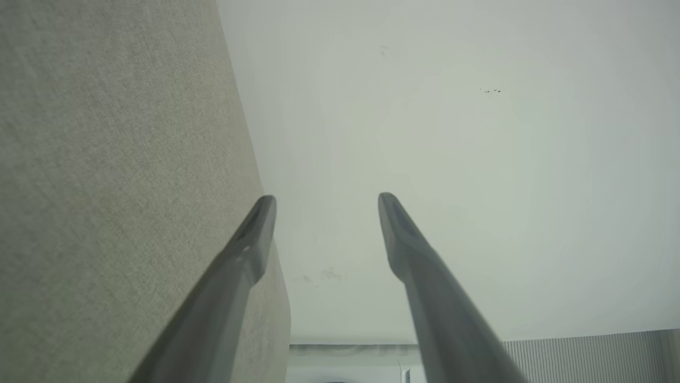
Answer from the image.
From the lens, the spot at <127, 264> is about seventeen centimetres away.
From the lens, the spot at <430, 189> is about seventy-four centimetres away.
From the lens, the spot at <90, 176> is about fourteen centimetres away.
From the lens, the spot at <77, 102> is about fourteen centimetres away.
